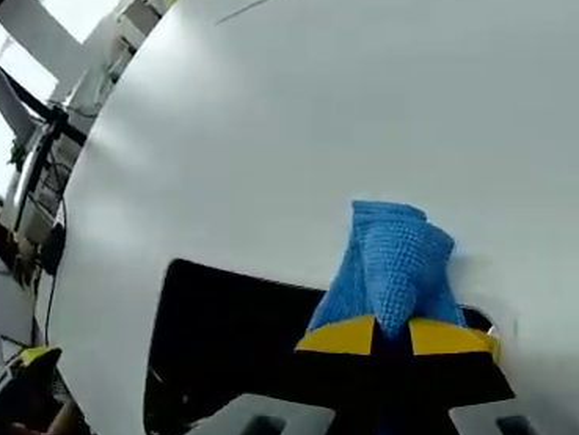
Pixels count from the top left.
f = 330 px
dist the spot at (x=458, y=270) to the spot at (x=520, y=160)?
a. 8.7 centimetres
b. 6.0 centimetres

b

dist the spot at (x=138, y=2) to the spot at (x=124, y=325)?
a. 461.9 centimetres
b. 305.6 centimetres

a

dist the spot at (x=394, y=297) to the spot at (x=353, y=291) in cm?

1.9 centimetres

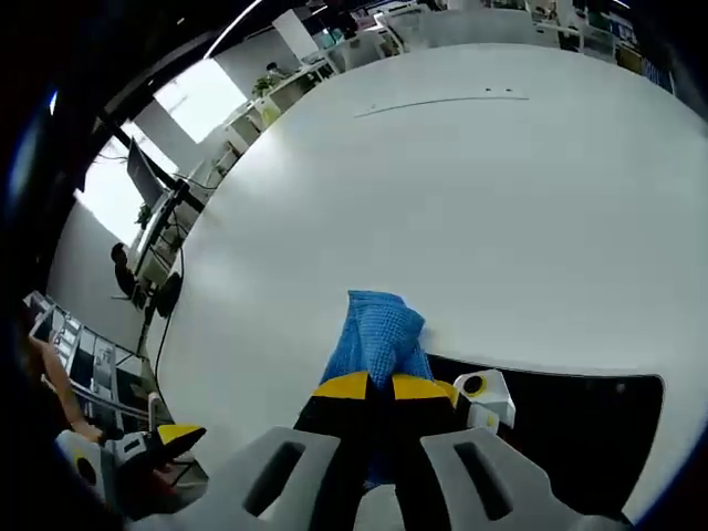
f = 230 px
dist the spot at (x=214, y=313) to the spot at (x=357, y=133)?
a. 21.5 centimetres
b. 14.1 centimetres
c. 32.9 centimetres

c

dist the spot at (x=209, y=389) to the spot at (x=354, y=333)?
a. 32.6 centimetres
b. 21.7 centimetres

b

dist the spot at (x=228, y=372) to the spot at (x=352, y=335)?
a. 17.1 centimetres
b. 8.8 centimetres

a

